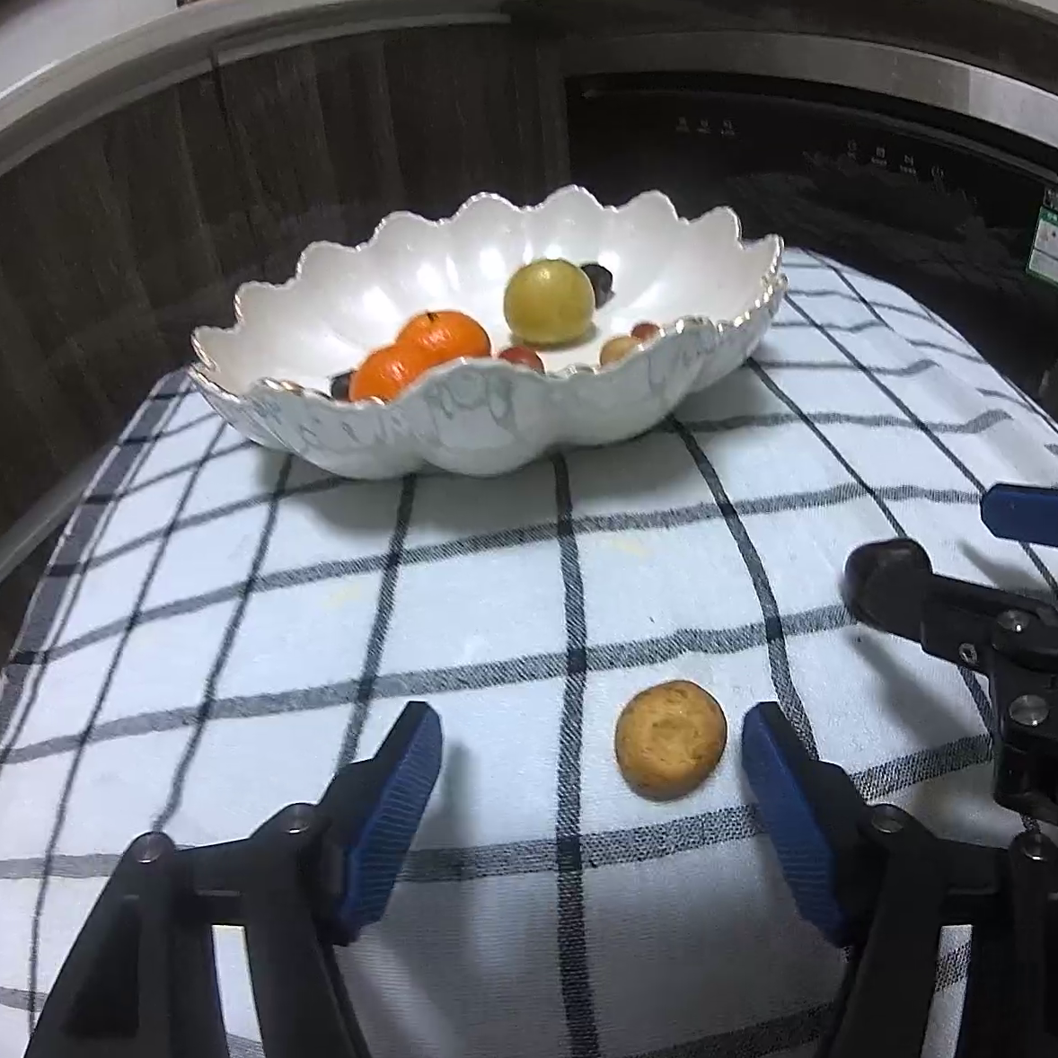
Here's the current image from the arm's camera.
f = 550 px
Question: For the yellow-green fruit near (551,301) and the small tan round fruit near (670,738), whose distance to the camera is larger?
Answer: yellow-green fruit

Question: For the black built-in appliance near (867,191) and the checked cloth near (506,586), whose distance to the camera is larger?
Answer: black built-in appliance

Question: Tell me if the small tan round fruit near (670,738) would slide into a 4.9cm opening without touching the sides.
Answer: yes

